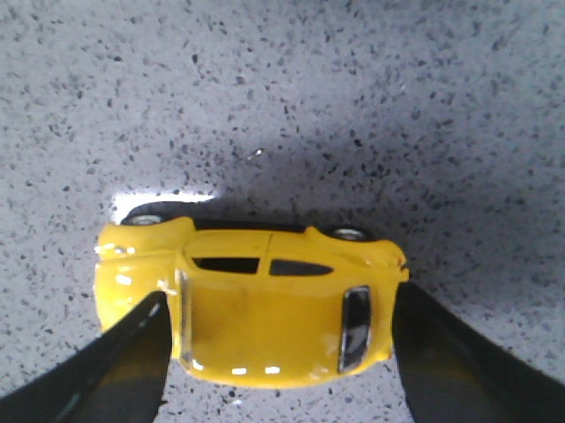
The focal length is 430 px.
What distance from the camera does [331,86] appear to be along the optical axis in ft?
0.48

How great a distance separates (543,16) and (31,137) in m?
0.17

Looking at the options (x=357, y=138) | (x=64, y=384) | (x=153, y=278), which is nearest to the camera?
(x=64, y=384)

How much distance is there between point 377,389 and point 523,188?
90 mm

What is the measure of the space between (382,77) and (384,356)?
0.289 feet

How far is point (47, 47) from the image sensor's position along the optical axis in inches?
5.86

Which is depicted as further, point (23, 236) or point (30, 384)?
point (23, 236)

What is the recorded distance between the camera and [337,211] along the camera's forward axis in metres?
0.15

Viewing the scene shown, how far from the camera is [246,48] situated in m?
0.14

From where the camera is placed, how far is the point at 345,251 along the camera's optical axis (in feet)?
0.44

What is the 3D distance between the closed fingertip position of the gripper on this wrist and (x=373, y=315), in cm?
2.4

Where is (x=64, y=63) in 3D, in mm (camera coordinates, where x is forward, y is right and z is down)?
(149, -73, -47)

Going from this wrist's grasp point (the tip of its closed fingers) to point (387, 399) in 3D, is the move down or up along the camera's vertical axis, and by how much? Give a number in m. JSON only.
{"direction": "down", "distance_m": 0.043}

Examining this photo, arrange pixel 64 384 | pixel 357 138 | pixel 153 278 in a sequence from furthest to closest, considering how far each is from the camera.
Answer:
pixel 357 138
pixel 153 278
pixel 64 384

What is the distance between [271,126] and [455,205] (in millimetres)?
69

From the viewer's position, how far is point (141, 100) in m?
0.15

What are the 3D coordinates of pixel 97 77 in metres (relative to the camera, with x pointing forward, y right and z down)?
(0.150, -0.062, -0.042)

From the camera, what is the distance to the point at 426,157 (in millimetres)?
147

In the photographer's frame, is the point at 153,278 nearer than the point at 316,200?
Yes

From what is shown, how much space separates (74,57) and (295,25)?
0.07m

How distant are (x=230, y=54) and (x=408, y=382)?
0.11 m

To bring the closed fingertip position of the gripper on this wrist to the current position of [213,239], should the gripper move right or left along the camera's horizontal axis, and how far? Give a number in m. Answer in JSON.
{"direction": "left", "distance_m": 0.023}

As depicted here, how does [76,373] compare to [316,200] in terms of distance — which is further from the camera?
[316,200]

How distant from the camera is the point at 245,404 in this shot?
0.561 ft

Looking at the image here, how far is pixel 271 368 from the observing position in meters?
0.12

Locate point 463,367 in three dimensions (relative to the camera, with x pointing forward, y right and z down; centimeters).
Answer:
(7.6, 3.2, 2.9)

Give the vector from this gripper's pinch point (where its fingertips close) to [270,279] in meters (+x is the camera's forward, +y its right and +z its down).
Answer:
(0.003, -0.006, -0.010)
